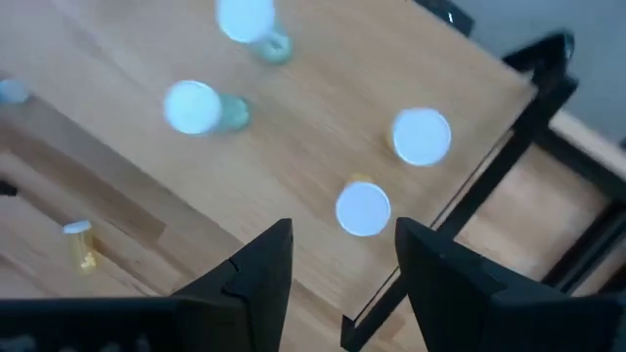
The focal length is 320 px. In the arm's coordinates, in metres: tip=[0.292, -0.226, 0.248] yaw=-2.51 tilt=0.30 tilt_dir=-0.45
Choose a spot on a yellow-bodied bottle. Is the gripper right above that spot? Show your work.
Yellow-bodied bottle: at (364, 208)
Going straight down, the gripper lands at: (354, 206)
Offset right in the picture: about 0.004 m
Offset up in the picture: about -0.001 m
Picture right, in the arm's axes = (cos(yaw), sin(yaw)) = (cos(-2.51), sin(-2.51)) = (-0.807, -0.590)
Picture up, in the arm's axes = (-sin(yaw), cos(yaw)) = (0.590, -0.807)
Move = offset right * picture right + offset up * picture up = 0.004 * (-0.807, -0.590) + (-0.001) * (0.590, -0.807) = (-0.004, -0.002) m
Target = tip + move = (0.292, -0.226) + (-0.004, -0.002) = (0.288, -0.228) m
Distance to move = sqrt((-0.004)^2 + (-0.002)^2) = 0.004 m
Lined up (within 0.02 m)? 0.004 < 0.02, so yes
